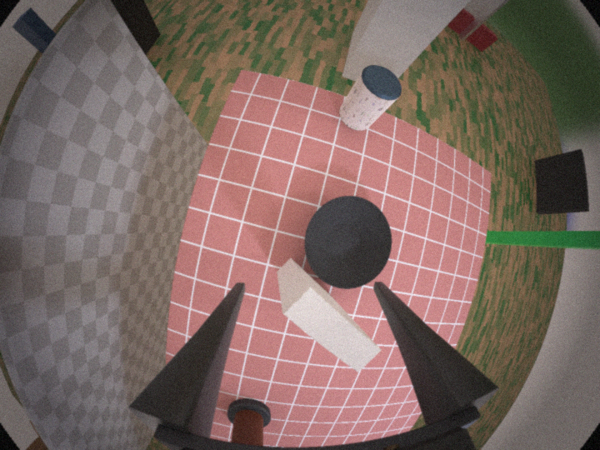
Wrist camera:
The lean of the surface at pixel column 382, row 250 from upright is 41°.
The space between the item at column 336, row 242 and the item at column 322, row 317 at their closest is 0.9 centimetres.
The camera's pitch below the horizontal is 83°.
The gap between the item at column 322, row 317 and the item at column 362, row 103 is 25.3 centimetres.
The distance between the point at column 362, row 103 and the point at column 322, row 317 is 29.5 centimetres.
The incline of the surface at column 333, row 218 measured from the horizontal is 41°.
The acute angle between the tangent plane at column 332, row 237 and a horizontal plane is 0°.
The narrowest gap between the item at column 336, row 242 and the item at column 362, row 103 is 13.2 centimetres.
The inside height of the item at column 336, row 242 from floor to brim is 4.0 centimetres.
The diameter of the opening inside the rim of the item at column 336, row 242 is 14.0 centimetres.
